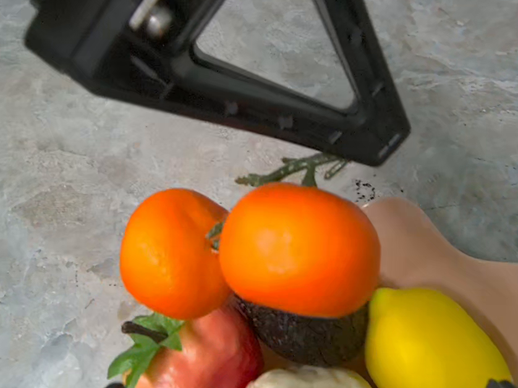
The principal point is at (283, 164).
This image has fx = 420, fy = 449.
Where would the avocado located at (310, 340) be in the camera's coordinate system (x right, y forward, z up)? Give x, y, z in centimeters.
(0.3, 19.5, -7.6)
